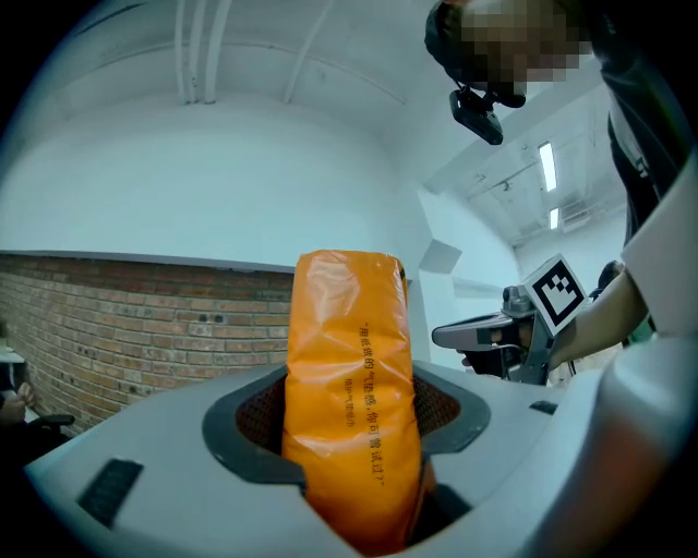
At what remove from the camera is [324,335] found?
0.293ft

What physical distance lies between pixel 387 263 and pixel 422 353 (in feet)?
3.29

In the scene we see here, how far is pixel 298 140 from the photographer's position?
913 mm

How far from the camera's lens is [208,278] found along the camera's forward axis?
0.61 m

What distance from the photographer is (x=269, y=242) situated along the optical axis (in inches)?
26.03

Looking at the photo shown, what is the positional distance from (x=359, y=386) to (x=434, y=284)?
1108 millimetres

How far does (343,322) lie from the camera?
0.302 ft

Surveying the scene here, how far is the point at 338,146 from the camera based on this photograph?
1.08 meters

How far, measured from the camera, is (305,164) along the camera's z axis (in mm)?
877

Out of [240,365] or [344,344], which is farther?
[240,365]

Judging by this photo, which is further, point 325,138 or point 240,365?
point 325,138

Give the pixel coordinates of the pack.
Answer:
(349, 380)

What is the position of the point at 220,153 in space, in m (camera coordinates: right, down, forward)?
(-0.708, -0.711, 0.632)

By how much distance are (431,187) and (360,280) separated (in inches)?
55.95

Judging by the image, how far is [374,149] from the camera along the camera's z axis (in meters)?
1.32

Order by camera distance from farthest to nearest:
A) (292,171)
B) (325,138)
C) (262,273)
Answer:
(325,138), (292,171), (262,273)

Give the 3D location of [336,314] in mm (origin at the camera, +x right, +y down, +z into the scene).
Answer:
(-7, 19, 93)

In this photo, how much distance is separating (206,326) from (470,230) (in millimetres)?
2897
